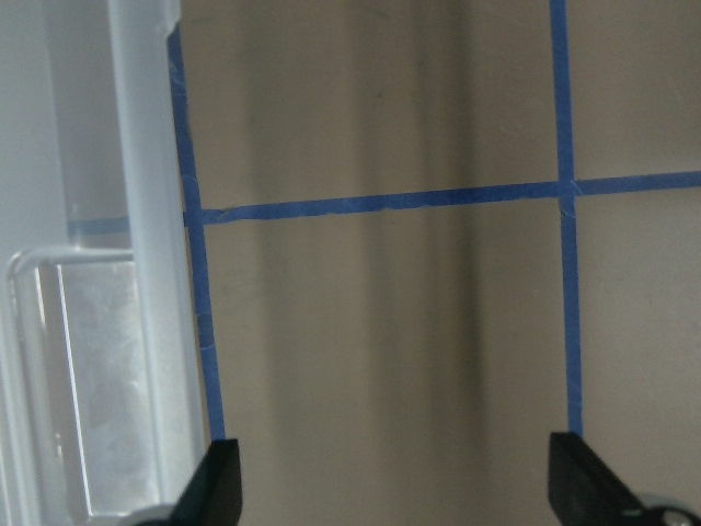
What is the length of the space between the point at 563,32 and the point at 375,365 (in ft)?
0.790

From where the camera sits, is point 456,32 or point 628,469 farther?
point 628,469

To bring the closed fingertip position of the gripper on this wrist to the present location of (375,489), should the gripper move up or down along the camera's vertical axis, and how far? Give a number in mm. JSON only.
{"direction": "down", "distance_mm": 96}

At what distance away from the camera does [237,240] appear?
328mm

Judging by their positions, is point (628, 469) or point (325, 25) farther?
point (628, 469)

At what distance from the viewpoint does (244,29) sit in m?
0.314

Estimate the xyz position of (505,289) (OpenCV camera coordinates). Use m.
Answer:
(0.099, 0.017, 0.332)

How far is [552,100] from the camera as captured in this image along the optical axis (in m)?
0.318

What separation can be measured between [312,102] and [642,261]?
235mm

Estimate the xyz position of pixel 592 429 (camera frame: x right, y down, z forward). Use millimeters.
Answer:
(161, 112, 342)

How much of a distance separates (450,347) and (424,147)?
0.131 meters

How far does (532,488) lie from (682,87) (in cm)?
27.8

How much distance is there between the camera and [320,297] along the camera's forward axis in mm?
332

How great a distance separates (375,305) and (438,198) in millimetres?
80

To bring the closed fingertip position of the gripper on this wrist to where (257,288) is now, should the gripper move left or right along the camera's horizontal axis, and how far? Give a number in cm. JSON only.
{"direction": "left", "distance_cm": 7.3}

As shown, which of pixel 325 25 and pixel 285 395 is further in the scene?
pixel 285 395

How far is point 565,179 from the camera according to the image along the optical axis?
324 millimetres

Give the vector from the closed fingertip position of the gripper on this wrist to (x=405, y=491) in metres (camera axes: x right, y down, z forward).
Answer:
(0.024, 0.098, 0.187)

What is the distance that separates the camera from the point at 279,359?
13.25 inches

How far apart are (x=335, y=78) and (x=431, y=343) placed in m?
0.180

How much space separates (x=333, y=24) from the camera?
0.313 meters

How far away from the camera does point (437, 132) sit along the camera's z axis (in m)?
0.321

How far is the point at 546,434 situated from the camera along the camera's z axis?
34.2 cm

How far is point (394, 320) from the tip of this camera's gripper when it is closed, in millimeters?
176

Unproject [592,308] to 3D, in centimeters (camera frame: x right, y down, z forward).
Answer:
(15.6, 3.0, 33.3)
